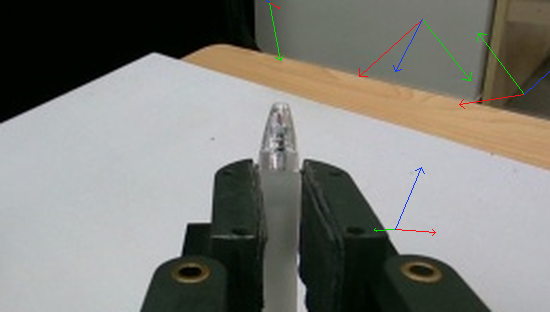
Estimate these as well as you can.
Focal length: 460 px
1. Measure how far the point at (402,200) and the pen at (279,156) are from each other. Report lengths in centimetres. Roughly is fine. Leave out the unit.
22
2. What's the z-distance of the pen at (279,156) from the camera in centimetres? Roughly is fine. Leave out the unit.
10
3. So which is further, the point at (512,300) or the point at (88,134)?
point at (88,134)
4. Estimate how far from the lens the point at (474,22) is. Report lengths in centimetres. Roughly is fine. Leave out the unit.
137
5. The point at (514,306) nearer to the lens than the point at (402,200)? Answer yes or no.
yes
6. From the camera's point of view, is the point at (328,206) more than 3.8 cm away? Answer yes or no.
yes
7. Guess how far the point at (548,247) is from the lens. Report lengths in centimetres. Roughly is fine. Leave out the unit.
26
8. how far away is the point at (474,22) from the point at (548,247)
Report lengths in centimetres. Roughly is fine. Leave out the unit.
126
